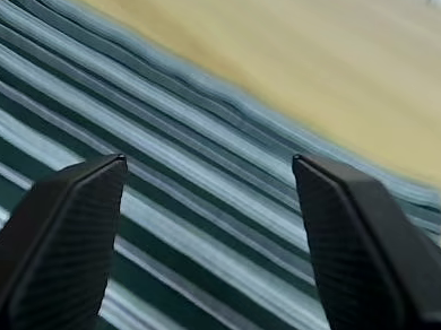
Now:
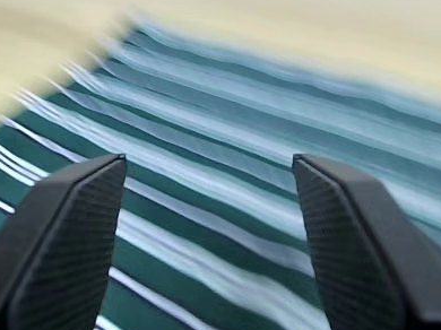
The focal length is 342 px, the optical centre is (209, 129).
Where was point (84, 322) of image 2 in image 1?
on the gripper
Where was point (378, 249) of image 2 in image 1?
on the gripper
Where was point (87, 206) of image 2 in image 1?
on the gripper
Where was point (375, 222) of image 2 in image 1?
on the gripper
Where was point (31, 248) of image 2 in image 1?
on the gripper
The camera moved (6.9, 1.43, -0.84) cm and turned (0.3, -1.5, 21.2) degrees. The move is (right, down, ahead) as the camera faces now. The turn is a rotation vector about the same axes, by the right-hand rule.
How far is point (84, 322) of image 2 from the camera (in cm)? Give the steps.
Match in image 1: it moves with the camera, so can't triangulate
Depth ≈ 7.1 cm
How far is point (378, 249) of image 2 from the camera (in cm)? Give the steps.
Match in image 1: it moves with the camera, so can't triangulate
Depth ≈ 5.7 cm
